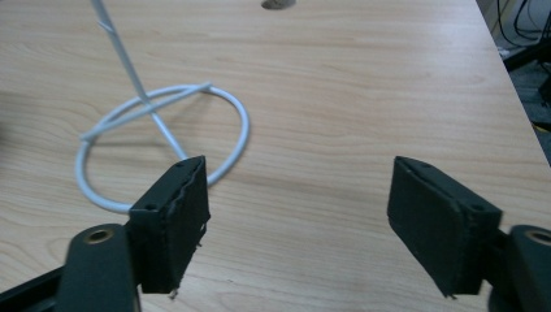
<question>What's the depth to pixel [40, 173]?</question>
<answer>Roughly 21.6 cm.</answer>
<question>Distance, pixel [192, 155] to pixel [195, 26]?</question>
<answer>Roughly 23.3 cm.</answer>
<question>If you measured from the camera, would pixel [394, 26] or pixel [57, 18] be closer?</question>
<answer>Pixel [394, 26].</answer>
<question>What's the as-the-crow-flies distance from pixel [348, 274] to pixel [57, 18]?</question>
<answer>Roughly 55.1 cm.</answer>
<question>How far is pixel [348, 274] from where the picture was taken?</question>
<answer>Roughly 14.5 cm.</answer>
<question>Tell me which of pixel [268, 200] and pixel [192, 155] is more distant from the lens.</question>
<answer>Pixel [192, 155].</answer>
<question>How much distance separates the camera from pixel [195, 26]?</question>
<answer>Roughly 36.8 cm.</answer>
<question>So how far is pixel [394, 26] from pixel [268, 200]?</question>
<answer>Roughly 26.1 cm.</answer>
